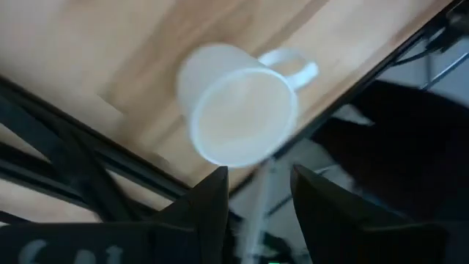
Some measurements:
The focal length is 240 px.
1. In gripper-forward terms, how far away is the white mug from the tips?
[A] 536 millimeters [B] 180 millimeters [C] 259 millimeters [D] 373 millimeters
[B] 180 millimeters
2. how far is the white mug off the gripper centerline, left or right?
9 millimeters to the left.
